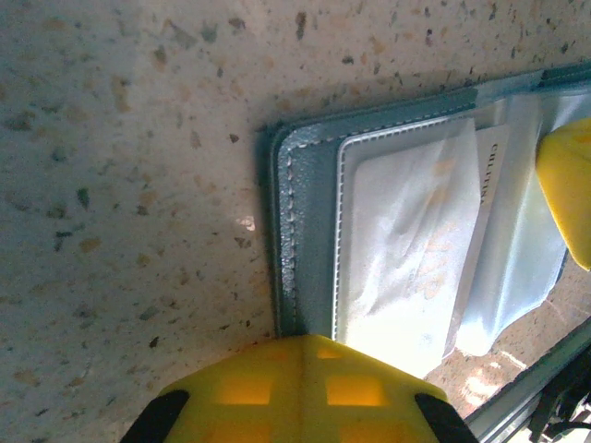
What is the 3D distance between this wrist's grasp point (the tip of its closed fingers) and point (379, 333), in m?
0.025

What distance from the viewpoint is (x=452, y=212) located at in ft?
0.330

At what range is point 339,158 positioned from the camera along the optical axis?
0.238ft

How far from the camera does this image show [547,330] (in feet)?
0.772

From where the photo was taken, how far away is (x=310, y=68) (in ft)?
0.220

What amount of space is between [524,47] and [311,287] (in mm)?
93

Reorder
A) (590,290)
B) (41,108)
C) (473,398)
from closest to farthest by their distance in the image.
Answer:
(41,108)
(473,398)
(590,290)

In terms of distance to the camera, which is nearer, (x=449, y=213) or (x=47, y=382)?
(x=47, y=382)

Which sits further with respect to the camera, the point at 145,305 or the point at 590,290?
the point at 590,290

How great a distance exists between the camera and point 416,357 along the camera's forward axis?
0.399 ft

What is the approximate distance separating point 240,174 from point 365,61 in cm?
3.5

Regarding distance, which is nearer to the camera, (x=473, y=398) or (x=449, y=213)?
(x=449, y=213)

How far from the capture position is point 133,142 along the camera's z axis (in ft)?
0.180

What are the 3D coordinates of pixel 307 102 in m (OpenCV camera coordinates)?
(0.002, -0.023, 0.070)

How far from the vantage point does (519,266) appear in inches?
5.48

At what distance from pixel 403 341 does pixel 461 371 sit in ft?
0.269

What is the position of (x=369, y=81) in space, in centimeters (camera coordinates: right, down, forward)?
(1.6, -3.0, 7.6)

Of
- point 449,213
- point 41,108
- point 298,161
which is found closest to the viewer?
point 41,108

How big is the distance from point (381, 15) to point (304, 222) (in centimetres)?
4.5

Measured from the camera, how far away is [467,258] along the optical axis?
11.6 centimetres

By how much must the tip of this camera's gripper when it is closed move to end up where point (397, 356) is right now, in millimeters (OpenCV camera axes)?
(31, 9, 21)

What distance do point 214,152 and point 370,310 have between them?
60 mm

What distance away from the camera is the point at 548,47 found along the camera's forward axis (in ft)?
0.362

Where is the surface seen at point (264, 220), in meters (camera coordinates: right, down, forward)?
(-0.006, 0.000, 0.074)

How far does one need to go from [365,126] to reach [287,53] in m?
0.021

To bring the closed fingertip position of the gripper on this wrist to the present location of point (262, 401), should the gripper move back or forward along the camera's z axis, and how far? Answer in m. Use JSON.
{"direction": "back", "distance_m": 0.031}

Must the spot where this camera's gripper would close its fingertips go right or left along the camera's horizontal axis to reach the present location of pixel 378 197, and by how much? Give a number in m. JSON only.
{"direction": "right", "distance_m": 0.017}
